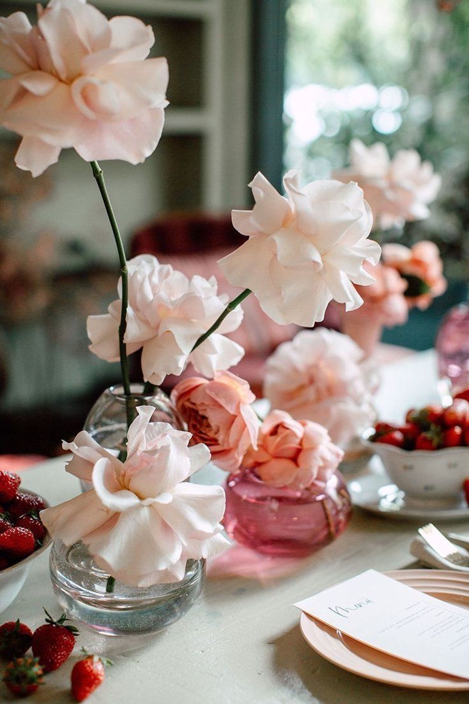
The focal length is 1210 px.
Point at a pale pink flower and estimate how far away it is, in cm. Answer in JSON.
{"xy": [141, 505], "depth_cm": 76.8}
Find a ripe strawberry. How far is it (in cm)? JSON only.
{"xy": [53, 642], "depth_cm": 79.5}
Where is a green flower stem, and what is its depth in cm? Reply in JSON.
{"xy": [124, 288], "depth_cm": 84.0}
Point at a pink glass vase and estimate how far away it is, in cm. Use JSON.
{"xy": [285, 514], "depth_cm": 94.0}
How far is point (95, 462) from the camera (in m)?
0.80
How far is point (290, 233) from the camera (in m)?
0.79
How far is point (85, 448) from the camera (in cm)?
79.7
